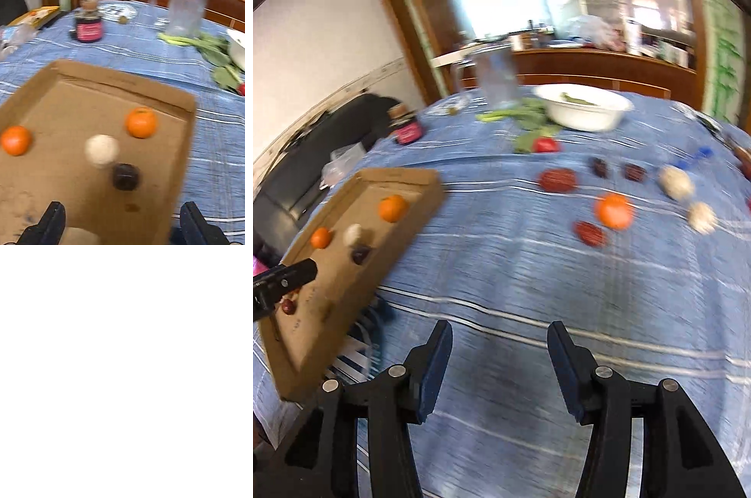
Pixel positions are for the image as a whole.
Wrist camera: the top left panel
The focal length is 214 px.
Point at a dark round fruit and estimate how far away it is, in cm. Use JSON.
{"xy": [126, 176], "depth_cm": 19.3}
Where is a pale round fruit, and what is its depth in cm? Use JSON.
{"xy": [101, 149], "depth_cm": 20.1}
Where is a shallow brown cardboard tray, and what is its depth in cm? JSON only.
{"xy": [160, 192], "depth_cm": 20.4}
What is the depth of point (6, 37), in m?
0.756
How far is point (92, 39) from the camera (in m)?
0.376
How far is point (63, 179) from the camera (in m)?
0.205
